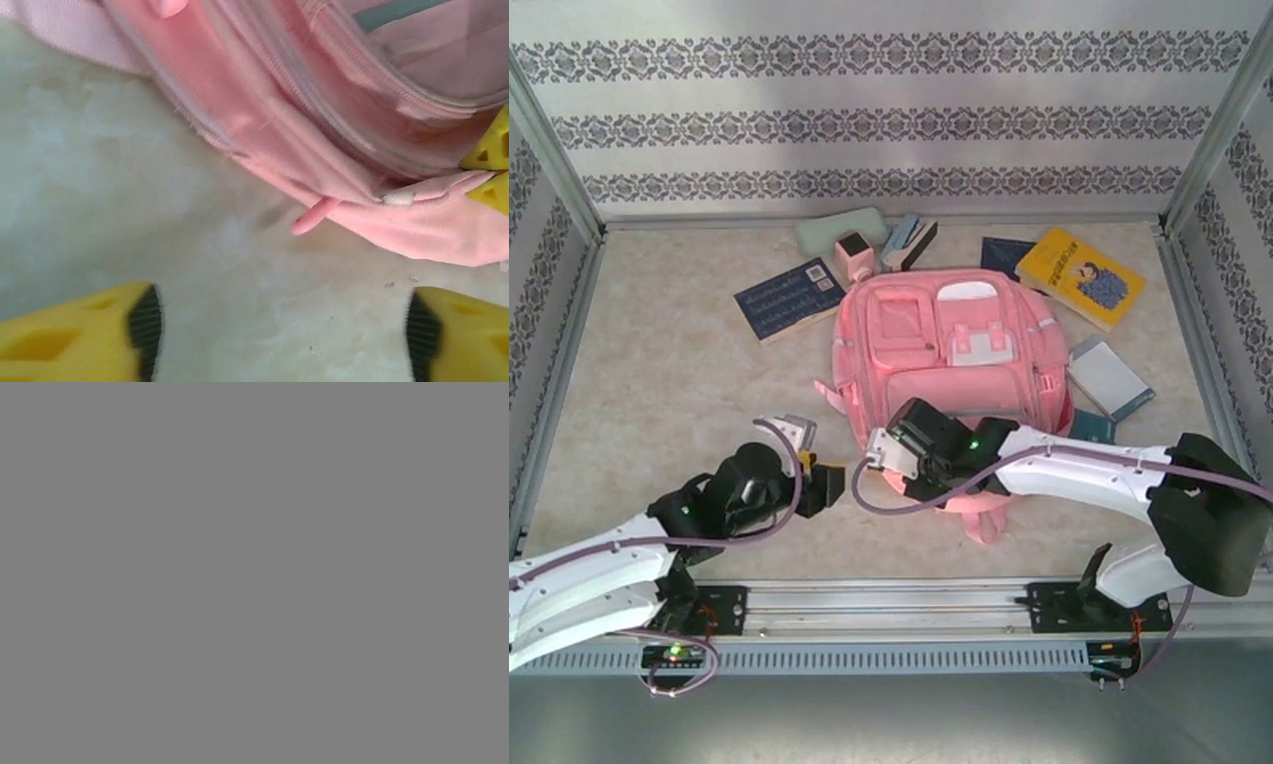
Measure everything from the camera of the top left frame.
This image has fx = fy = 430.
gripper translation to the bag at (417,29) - right by 2 in, up by 1 in, forward by 5 in
